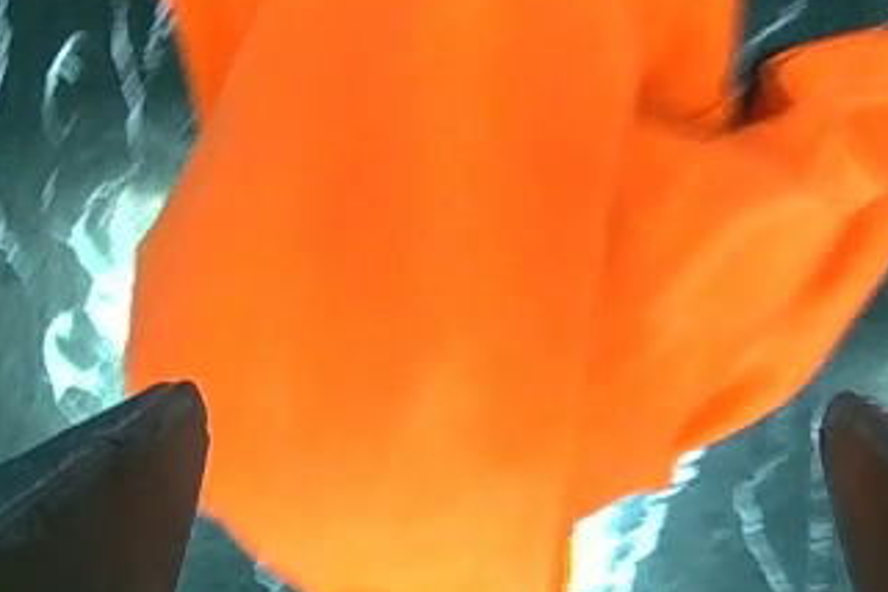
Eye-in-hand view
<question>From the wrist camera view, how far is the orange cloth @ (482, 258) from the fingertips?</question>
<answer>7.4 cm.</answer>
